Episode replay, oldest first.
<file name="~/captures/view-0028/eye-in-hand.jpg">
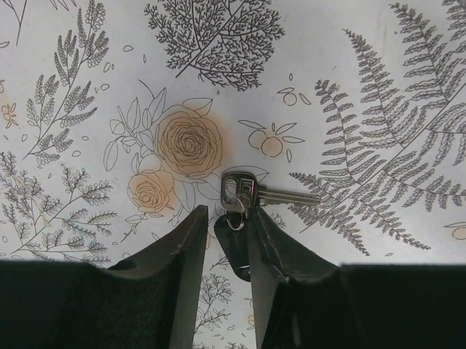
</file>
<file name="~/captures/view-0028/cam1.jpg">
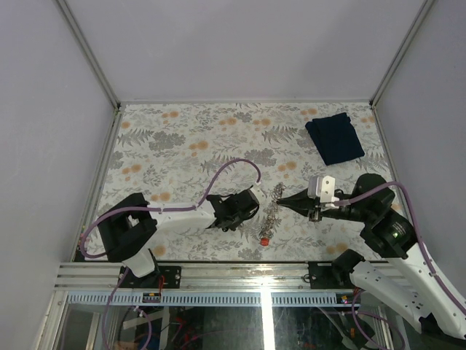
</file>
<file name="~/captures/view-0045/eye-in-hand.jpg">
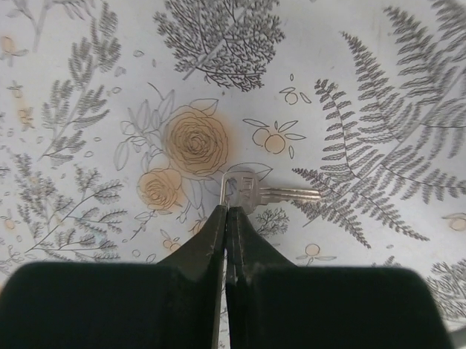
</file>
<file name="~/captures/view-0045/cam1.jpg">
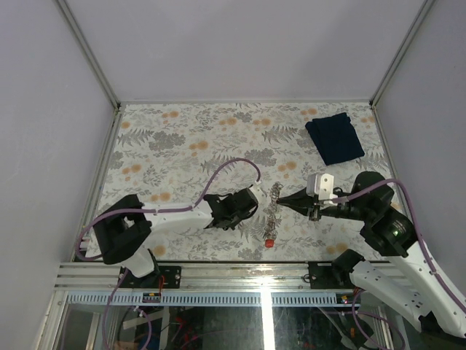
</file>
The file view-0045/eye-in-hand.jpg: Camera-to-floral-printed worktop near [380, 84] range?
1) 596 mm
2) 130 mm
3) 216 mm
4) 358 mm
2
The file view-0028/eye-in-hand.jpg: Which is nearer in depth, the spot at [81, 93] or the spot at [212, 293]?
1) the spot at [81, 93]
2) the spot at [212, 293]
1
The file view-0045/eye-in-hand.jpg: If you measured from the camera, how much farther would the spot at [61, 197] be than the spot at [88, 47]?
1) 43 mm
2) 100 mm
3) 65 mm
1
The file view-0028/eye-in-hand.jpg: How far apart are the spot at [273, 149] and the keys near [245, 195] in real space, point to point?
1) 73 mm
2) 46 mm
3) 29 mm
3
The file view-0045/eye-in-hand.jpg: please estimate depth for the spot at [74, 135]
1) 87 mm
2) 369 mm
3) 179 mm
3
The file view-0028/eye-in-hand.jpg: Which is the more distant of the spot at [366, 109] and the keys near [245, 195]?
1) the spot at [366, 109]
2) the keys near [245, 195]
2
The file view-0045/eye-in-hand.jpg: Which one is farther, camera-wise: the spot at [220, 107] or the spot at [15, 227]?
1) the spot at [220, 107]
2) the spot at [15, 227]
2
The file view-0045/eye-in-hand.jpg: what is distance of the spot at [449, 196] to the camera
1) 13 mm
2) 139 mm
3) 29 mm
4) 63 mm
2
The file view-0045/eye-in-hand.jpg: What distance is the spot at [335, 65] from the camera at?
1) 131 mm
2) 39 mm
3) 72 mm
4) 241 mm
1
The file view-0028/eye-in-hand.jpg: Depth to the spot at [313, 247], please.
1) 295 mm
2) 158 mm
2
